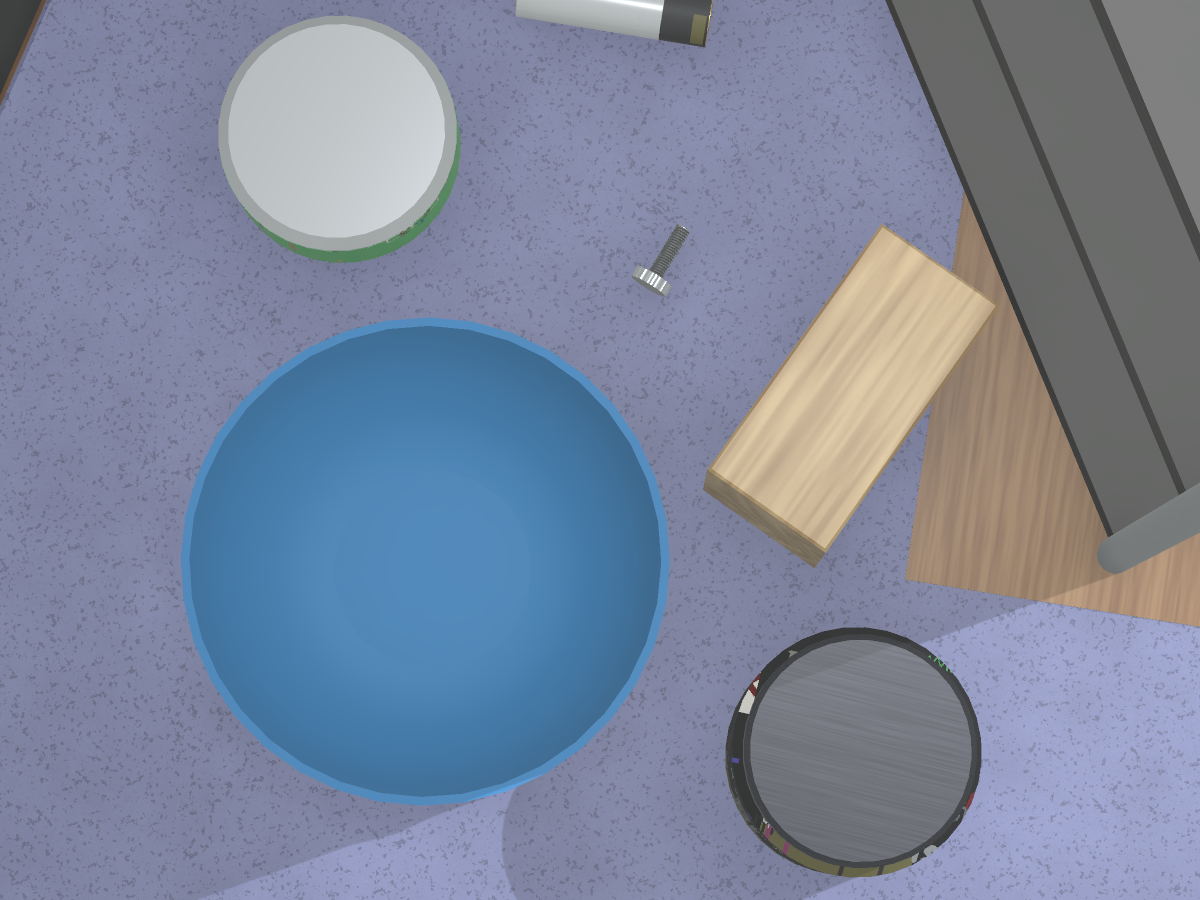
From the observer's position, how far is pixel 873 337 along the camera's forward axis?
3.898 ft

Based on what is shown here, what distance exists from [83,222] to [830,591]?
11.89 inches

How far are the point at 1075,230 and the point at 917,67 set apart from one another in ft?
0.621

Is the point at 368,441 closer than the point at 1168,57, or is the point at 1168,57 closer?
the point at 1168,57

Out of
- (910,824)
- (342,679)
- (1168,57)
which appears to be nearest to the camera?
(1168,57)

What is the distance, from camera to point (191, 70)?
127.5 cm

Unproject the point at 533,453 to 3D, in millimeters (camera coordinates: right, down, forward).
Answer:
(-24, 1, 1247)

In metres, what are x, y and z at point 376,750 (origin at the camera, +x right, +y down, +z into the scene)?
(-0.078, 0.105, 1.223)

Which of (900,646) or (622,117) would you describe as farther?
(622,117)

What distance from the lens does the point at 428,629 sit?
124.9 centimetres

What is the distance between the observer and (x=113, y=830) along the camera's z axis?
1246 millimetres

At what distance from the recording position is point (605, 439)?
1.221 m

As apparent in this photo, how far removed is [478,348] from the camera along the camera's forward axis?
4.012 ft

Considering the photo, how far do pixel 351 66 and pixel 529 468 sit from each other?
15.6 centimetres

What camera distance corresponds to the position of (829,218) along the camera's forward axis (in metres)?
1.268

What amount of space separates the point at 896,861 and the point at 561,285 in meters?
0.257

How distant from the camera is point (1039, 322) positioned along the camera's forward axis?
4.095ft

